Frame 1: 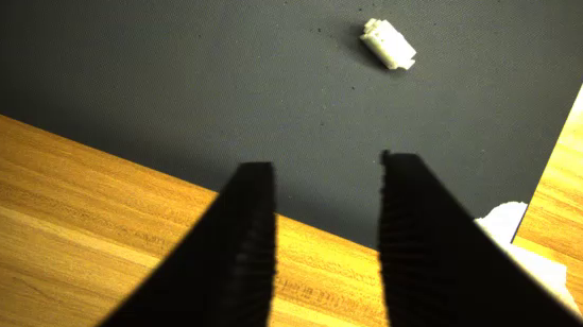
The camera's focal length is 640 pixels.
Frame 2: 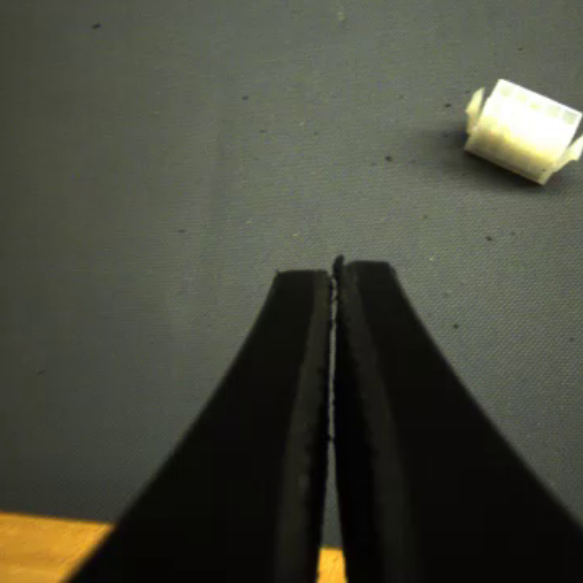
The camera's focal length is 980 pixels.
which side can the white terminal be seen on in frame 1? right
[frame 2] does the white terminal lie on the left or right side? right
